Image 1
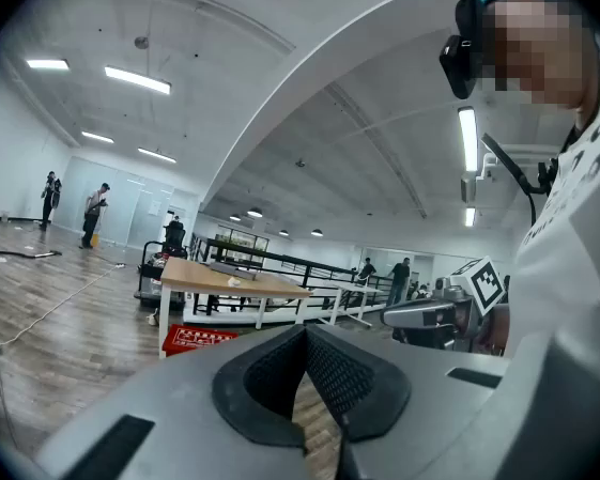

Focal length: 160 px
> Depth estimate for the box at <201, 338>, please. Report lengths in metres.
0.66 meters
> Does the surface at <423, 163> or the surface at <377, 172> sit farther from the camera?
The surface at <377, 172>
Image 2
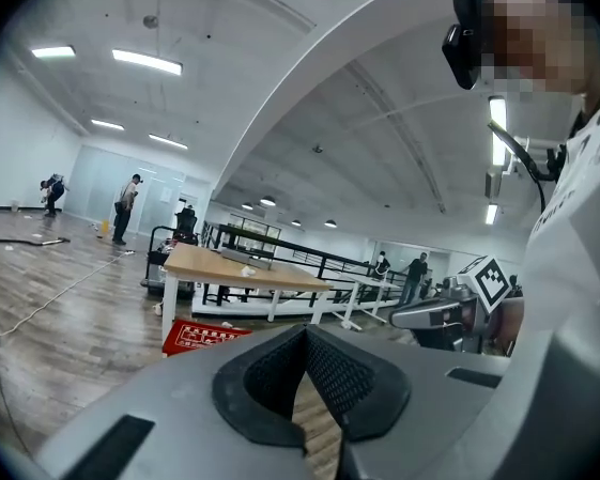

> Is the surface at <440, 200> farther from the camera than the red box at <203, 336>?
Yes
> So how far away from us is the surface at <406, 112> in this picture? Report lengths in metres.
1.88 meters
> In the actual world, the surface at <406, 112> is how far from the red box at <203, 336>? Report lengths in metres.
3.46 meters
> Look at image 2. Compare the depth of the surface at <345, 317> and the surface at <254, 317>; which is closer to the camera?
The surface at <254, 317>
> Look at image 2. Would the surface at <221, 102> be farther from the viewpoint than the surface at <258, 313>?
Yes
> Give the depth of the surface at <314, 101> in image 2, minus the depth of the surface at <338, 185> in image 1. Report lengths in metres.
-2.54 meters
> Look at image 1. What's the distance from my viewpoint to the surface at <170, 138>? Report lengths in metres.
3.74 meters
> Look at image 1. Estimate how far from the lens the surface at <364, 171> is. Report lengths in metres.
3.89 meters
